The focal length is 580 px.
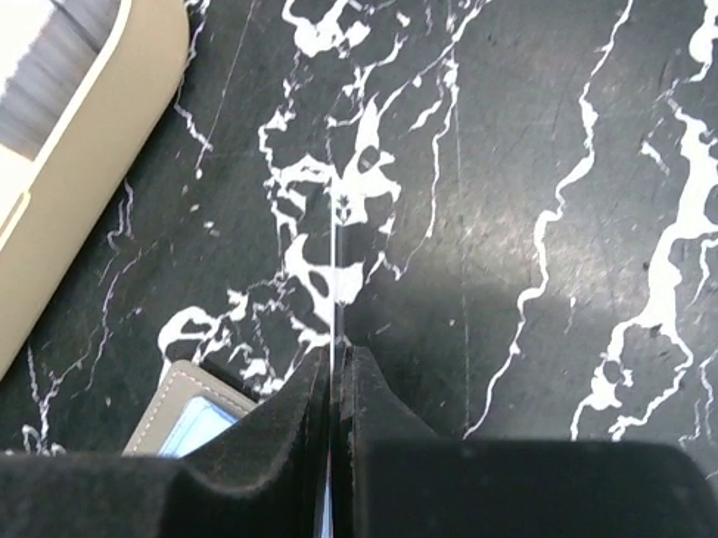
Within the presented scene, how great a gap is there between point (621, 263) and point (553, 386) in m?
0.042

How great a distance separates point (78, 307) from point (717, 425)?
20.8 cm

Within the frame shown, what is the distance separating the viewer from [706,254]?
168 millimetres

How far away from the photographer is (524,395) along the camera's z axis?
0.175m

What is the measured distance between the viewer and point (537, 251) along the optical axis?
6.94 inches

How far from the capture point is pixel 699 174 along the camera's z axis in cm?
16.9

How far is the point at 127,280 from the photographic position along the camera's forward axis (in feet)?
0.656

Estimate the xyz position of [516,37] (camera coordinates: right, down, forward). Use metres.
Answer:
(0.049, -0.072, 0.181)

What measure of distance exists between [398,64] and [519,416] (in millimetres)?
117

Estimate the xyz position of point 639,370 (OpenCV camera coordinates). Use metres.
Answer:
(0.083, 0.030, 0.169)

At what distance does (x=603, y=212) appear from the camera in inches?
6.83

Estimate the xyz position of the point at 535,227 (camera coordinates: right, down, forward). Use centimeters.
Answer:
(5.4, -1.2, 17.7)

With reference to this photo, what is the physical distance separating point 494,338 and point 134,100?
5.10 inches

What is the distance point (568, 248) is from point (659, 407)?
54 mm

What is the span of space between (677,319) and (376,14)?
0.133 meters

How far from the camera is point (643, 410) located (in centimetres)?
16.8

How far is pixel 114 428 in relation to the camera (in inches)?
7.80

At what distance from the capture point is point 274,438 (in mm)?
83
